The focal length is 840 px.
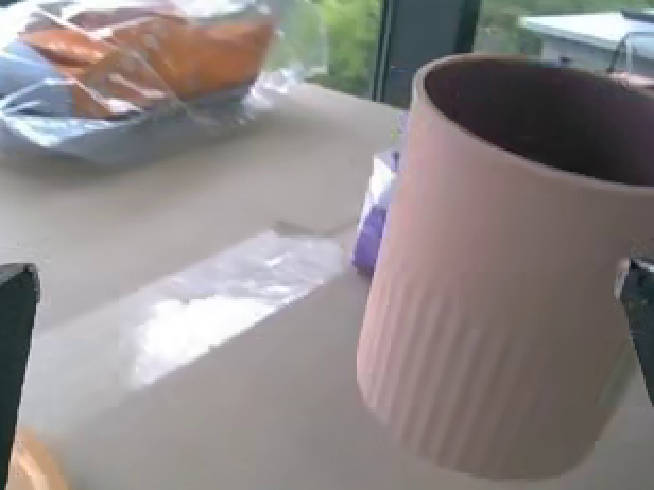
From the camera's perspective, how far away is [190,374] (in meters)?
0.348

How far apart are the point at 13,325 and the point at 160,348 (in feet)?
0.910

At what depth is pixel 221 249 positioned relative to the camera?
45.6 cm

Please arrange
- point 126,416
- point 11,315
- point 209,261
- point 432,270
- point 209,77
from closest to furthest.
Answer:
point 11,315 < point 432,270 < point 126,416 < point 209,261 < point 209,77

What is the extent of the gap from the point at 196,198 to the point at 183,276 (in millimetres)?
102

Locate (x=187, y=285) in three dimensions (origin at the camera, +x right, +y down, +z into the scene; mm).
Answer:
(-70, 20, 417)

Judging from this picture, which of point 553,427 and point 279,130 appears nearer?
point 553,427

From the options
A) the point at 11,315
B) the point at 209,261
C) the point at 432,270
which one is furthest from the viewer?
the point at 209,261

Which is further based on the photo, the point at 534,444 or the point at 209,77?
the point at 209,77

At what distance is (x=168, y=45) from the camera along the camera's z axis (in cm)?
58.2

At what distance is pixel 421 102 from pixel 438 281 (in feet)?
0.164

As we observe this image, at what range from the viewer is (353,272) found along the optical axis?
0.451 m

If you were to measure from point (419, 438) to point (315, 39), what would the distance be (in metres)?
0.494

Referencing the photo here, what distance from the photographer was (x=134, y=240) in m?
0.453

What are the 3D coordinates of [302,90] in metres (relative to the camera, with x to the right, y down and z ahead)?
(-0.023, -0.141, 0.762)

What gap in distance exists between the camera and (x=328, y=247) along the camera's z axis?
47.4 cm

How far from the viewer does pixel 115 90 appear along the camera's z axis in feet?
1.739

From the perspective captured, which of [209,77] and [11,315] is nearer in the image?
[11,315]

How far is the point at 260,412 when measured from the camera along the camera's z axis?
329 millimetres

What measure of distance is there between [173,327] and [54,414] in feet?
0.269

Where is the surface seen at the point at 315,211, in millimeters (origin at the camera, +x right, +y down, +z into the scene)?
(-8, -21, 518)

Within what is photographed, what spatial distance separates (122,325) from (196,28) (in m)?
0.308

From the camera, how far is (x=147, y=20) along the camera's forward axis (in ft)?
1.935
